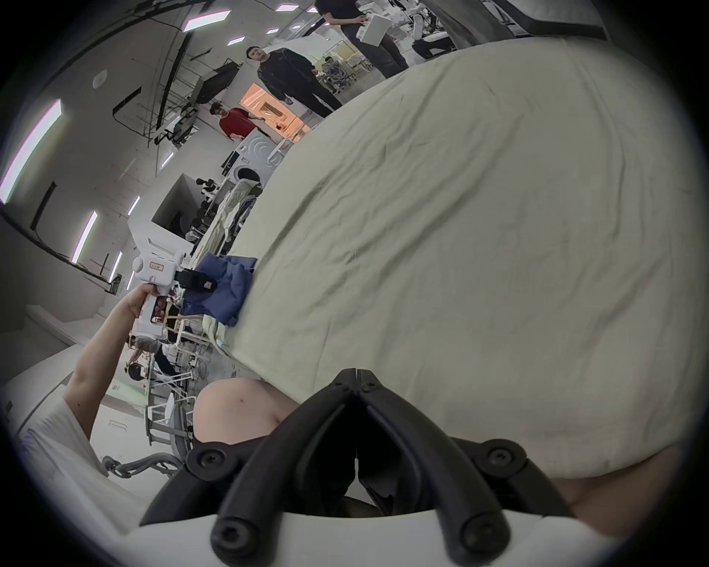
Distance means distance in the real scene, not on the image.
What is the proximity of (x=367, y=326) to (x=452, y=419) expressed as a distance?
113 millimetres

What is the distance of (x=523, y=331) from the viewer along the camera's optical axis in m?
0.110

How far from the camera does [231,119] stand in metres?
2.142

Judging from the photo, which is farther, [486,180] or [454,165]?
[454,165]

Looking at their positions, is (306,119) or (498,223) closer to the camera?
(498,223)

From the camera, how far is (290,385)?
238 millimetres

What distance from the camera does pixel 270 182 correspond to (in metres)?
0.959

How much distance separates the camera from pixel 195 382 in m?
2.281

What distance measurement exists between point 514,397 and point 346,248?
0.243 metres

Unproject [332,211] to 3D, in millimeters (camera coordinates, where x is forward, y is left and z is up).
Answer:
(345, 37, 124)

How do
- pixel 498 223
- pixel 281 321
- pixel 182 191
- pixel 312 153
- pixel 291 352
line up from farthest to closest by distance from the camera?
pixel 182 191, pixel 312 153, pixel 281 321, pixel 291 352, pixel 498 223

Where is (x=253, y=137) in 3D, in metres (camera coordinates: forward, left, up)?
(2.178, 1.357, 1.965)

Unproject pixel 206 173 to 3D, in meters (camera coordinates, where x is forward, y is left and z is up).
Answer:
(5.313, 4.997, 3.717)

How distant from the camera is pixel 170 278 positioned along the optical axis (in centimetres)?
39.2

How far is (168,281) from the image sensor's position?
0.391 metres

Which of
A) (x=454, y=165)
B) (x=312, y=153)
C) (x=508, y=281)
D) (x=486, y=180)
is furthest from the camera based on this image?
(x=312, y=153)

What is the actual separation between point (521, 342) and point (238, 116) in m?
3.711

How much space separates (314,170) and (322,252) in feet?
1.175

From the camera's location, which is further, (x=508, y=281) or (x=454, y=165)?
(x=454, y=165)

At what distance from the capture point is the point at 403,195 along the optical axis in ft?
0.805

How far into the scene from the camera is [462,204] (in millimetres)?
184

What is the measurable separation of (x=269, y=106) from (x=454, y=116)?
338.03 inches

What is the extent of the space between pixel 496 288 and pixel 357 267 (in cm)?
15.1
